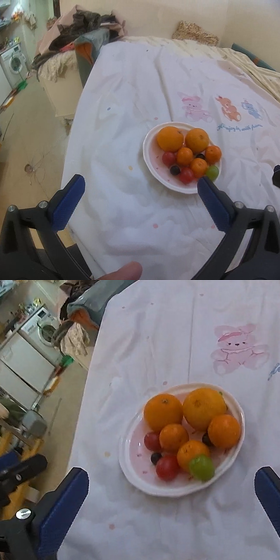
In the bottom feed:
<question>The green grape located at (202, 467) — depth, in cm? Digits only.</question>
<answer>24</answer>
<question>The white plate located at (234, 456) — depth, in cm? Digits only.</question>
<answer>24</answer>
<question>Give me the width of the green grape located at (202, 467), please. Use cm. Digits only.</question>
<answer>3</answer>
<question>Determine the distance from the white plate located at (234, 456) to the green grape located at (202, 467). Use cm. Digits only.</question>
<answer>4</answer>
